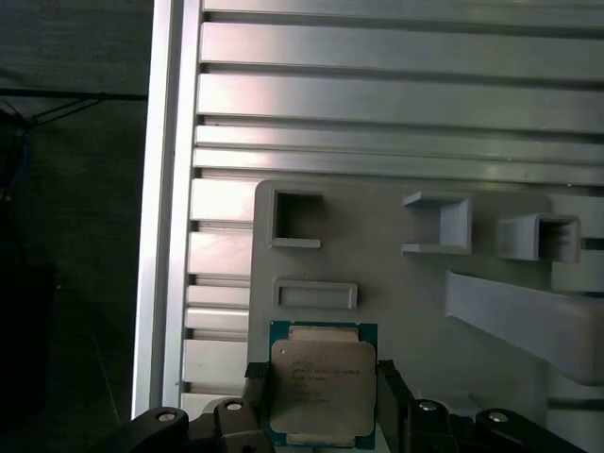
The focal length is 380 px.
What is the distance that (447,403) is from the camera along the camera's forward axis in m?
0.256

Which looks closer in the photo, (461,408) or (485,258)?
(461,408)

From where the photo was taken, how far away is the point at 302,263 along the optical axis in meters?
0.270

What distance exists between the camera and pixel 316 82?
0.281 metres

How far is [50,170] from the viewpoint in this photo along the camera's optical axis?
3.749 ft

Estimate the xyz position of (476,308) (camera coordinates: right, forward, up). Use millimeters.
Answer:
(107, 228, -48)

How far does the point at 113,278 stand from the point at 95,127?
0.469 metres

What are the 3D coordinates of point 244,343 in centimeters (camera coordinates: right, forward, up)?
(-4.1, 27.5, -8.4)

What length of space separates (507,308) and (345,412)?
4.08 inches

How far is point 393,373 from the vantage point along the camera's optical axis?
143mm

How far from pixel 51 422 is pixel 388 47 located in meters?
1.359

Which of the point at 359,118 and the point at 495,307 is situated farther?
the point at 359,118

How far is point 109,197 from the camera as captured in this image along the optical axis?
1137 mm

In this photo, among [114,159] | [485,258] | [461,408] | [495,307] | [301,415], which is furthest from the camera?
[114,159]

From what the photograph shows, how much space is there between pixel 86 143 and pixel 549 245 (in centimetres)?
125.1

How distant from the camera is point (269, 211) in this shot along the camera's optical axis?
23.3 centimetres

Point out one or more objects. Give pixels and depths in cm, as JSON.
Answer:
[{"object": "pale grey plastic fixture tray", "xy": [397, 302], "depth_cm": 26.9}, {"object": "ribbed aluminium tabletop", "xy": [377, 94], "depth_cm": 28.1}, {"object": "small flat square cpu", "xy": [322, 377], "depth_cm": 15.1}]

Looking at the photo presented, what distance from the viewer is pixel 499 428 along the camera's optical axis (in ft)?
0.333
